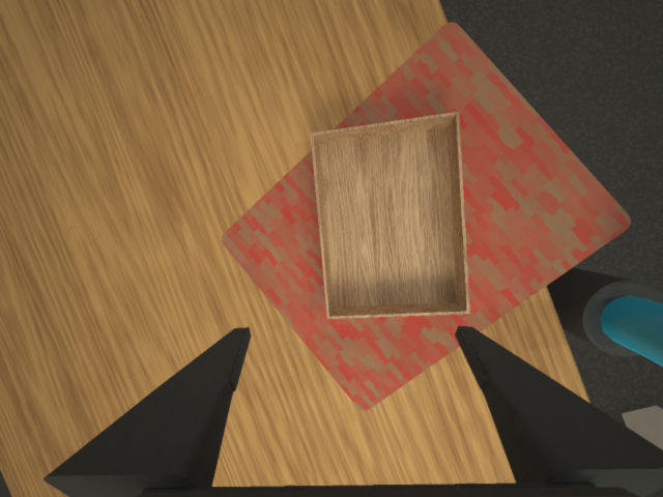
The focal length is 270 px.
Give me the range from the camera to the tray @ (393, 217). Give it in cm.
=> 35.7 cm
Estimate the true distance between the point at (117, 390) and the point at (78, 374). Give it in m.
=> 0.077 m
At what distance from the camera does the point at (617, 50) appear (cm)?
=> 107.3 cm
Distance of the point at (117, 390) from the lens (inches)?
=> 17.7 in
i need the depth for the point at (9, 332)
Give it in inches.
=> 18.6 in
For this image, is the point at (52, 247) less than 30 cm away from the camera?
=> No
